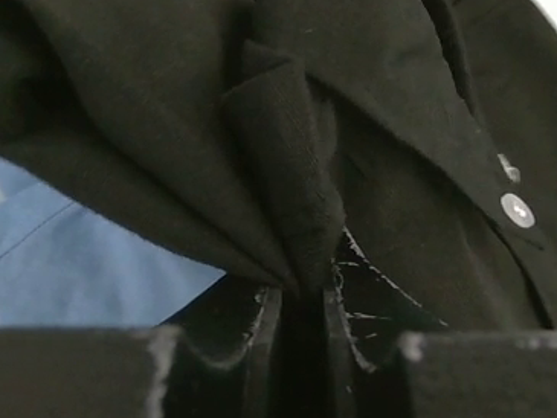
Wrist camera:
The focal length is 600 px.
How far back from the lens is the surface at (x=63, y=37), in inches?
Estimated at 3.8 in.

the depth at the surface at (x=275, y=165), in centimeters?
Somewhere near 10.5 cm.

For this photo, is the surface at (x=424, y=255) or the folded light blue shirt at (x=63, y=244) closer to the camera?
Looks like the surface at (x=424, y=255).

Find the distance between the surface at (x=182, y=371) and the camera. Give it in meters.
Around 0.043 m.

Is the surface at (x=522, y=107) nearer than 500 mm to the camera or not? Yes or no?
Yes.

